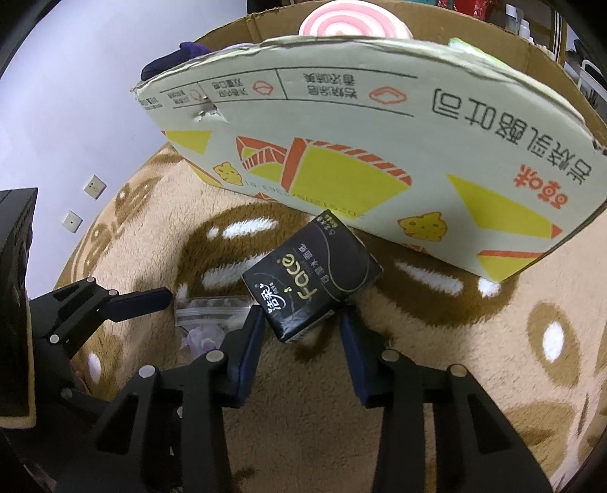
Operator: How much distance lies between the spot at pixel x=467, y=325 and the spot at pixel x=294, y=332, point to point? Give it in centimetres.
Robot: My estimate is 9.9 cm.
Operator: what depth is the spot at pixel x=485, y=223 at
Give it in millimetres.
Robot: Estimated at 73 mm.
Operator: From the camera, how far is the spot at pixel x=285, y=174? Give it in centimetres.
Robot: Close to 11.8 cm.
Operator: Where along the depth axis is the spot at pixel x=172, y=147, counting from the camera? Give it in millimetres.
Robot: That's 275 mm.
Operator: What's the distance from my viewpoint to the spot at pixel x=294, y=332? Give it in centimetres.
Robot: Depth: 11.4 cm.
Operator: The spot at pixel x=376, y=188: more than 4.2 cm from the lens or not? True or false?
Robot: true
